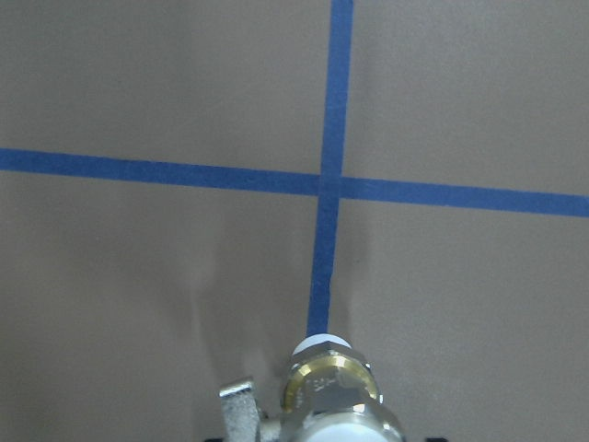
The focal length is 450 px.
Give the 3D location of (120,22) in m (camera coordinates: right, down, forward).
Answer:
(-0.095, -0.090, 0.201)

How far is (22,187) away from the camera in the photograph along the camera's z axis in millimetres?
207

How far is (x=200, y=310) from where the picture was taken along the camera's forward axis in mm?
215

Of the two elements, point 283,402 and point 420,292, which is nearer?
point 283,402

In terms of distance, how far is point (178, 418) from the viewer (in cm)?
22.0

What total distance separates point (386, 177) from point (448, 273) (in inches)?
2.18

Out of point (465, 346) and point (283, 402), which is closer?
point (283, 402)

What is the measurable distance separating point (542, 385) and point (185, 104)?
0.721ft

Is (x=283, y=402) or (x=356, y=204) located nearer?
(x=283, y=402)

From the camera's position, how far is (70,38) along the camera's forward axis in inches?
7.91

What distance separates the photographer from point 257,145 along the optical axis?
208 mm

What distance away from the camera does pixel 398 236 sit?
0.703ft

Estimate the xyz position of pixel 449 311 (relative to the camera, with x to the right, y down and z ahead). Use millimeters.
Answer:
(57, 43, 219)

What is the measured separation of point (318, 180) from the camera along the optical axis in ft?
0.692

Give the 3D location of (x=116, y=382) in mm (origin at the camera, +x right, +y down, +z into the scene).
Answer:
(-105, 78, 218)

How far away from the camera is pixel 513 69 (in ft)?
0.682

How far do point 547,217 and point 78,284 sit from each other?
226mm

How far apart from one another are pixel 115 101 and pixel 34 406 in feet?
0.501

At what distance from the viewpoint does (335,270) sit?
215 millimetres

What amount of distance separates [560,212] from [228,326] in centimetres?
16.9

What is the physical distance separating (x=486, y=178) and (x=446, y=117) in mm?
34
